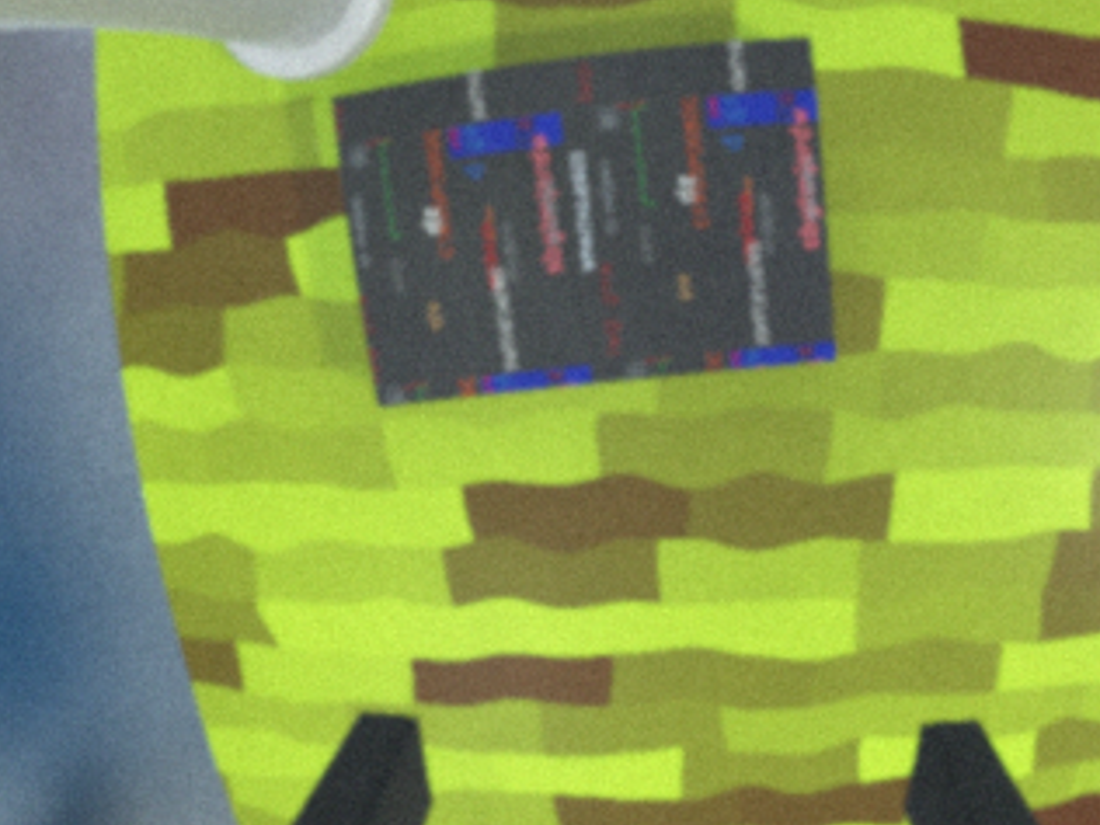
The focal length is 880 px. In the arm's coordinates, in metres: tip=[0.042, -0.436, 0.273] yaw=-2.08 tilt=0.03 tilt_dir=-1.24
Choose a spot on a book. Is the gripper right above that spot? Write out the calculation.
Book: pixel (590, 221)
Spot straight below the gripper: (664, 365)
Error right in the picture ≈ -0.032 m
Error up in the picture ≈ 0.072 m
Picture right, in the arm's axes = (cos(yaw), sin(yaw)) = (cos(-2.08), sin(-2.08)) = (-0.487, -0.873)
Picture up, in the arm's axes = (-sin(yaw), cos(yaw)) = (0.873, -0.487)
Move = error right × picture right + error up × picture up = -0.032 × (-0.487, -0.873) + 0.072 × (0.873, -0.487) = (0.078, -0.007) m
Target = tip + move = (0.042, -0.436) + (0.078, -0.007) = (0.120, -0.443) m
Distance to move = √(0.078² + (-0.007)²) = 0.078 m
Lined up (within 0.02 m)? 0.078 ≥ 0.02, so no
